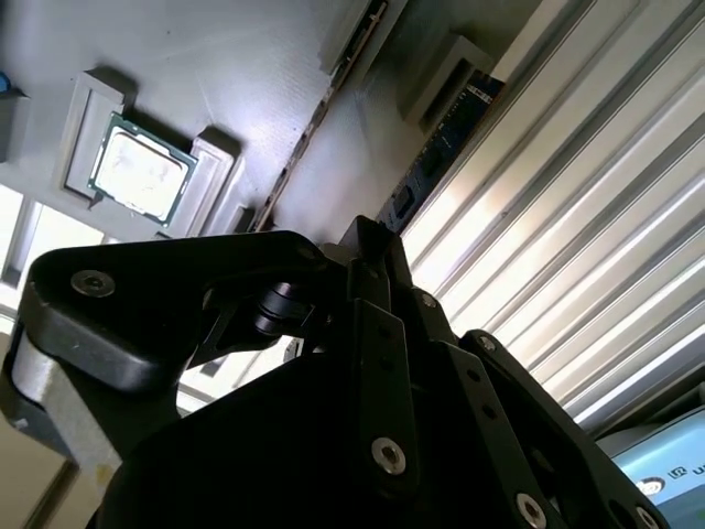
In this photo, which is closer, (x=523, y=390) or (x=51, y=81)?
(x=523, y=390)

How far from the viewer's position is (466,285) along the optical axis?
23.3 cm

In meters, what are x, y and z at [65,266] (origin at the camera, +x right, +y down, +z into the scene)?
(-0.050, 0.000, 0.075)

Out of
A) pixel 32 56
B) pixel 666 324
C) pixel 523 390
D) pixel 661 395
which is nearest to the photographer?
pixel 523 390

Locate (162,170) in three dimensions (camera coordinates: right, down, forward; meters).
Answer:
(-0.080, -0.040, 0.184)

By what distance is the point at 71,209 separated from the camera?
20.7 cm

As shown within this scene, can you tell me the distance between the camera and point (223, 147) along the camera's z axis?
0.183 metres

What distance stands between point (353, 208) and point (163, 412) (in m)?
0.148

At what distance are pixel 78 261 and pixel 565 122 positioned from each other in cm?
19.1

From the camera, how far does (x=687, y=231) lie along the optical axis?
21.4 cm

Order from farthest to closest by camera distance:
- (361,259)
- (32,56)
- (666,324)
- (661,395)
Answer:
(661,395) > (666,324) > (32,56) > (361,259)

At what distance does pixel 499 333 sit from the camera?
248 millimetres

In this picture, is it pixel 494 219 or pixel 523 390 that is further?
pixel 494 219

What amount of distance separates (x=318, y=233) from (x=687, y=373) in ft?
0.789

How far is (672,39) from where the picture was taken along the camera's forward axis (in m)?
0.171

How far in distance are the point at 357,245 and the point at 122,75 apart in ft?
0.414

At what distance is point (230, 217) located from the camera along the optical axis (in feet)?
0.674

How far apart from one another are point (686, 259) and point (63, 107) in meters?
0.304

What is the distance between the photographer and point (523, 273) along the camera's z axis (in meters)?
0.228

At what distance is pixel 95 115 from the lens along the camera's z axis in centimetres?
17.5

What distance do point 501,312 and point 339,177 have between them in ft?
0.391

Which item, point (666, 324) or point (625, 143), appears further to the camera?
point (666, 324)

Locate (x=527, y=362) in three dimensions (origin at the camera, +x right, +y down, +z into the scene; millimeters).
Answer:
(105, 59, 260)
